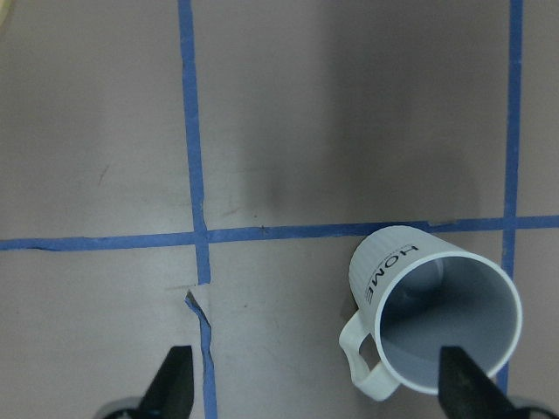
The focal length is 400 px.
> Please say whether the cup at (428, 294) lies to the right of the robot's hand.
yes
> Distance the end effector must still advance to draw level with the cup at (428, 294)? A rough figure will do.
6 inches
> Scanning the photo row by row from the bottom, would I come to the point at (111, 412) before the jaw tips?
yes
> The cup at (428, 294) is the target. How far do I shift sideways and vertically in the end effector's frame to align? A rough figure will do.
right 4 inches, down 1 inch
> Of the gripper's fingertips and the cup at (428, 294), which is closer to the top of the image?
the cup at (428, 294)
